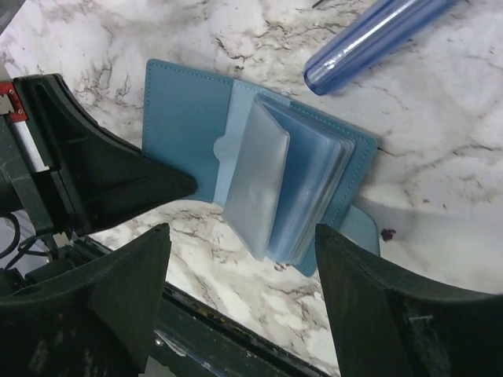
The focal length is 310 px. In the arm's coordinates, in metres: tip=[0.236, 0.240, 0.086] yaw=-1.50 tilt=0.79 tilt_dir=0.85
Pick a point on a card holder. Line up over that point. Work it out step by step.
Card holder: at (200, 113)
Going straight down, the gripper lands at: (278, 208)
Gap right in the picture ≈ -0.074 m
Gap up in the picture ≈ 0.047 m
Picture right, in the arm's axes = (cos(yaw), sin(yaw)) = (cos(-1.50), sin(-1.50)) = (0.071, -0.997)
Picture up, in the arm's axes = (-sin(yaw), cos(yaw)) = (0.997, 0.071)
Move = gap right * picture right + gap up * picture up = -0.074 * (0.071, -0.997) + 0.047 * (0.997, 0.071) = (0.042, 0.077) m
New position = tip + move = (0.236, 0.240) + (0.042, 0.077) = (0.278, 0.317) m
Distance to move = sqrt(0.042^2 + 0.077^2) = 0.088 m
Lined up already (within 0.02 m)? 0.088 >= 0.02, so no
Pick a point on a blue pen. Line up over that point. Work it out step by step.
Blue pen: at (387, 25)
Going straight down, the gripper lands at: (278, 208)
Gap right in the picture ≈ 0.044 m
Gap up in the picture ≈ 0.090 m
Picture right, in the arm's axes = (cos(yaw), sin(yaw)) = (cos(-1.50), sin(-1.50)) = (0.071, -0.997)
Picture up, in the arm's axes = (-sin(yaw), cos(yaw)) = (0.997, 0.071)
Move = gap right * picture right + gap up * picture up = 0.044 * (0.071, -0.997) + 0.090 * (0.997, 0.071) = (0.093, -0.037) m
New position = tip + move = (0.236, 0.240) + (0.093, -0.037) = (0.329, 0.203) m
Distance to move = sqrt(0.093^2 + (-0.037)^2) = 0.100 m
Lined up already (within 0.02 m)? 0.100 >= 0.02, so no
